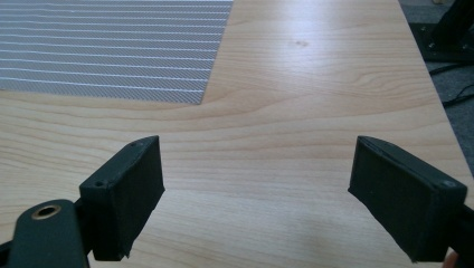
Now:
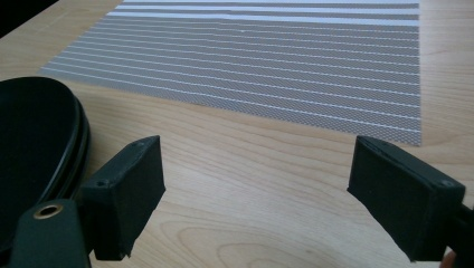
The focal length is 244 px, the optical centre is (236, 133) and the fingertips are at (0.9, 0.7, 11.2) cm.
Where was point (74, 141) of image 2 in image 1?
out of view
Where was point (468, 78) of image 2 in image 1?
[256, 43]
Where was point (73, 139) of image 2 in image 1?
out of view
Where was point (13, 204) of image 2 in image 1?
out of view
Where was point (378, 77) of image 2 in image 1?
[185, 47]
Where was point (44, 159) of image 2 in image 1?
out of view
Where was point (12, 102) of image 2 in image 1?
out of view
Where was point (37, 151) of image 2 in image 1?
out of view
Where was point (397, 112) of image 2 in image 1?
[190, 76]
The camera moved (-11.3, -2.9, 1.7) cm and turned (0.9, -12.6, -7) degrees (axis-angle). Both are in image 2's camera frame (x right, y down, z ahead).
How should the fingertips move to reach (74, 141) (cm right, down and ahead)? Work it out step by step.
In image 1: out of view, so can't triangulate
Depth by eye ≈ 17.2 cm
Right of the camera ≈ -11.6 cm
Down from the camera ≈ 0.5 cm
Offset = (right, down, depth) − fingertips = (-11.6, 0.5, 17.2) − (0.9, 0.7, 11.2) = (-12.5, -0.2, 6.0) cm
Between the fingers? no
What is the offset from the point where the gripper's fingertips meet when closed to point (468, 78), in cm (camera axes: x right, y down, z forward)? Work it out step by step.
In image 1: (256, 43)
Lens distortion: small
Without the rotation = (256, 43) rotated by (-0.9, 12.6, 7) degrees = (323, 50)
Parallax in x = 323 − 468 = -145 px
Pixels from centre = 323 − 236 = 87 px
Depth = (focal length × move right − pixels from centre × move ahead) / parallax = (244 × (-11.3) − 87 × 1.7) / (-145) = (-2757.2 − 147.9) / (-145) = -2905.1 / (-145) = 20.0 cm
Right of the camera ≈ 19.2 cm
Down from the camera ≈ -4.6 cm
Offset = (right, down, depth) − fingertips = (19.2, -4.6, 20.0) − (0.9, 0.7, 11.2) = (18.3, -5.3, 8.8) cm
Between the fingers? no
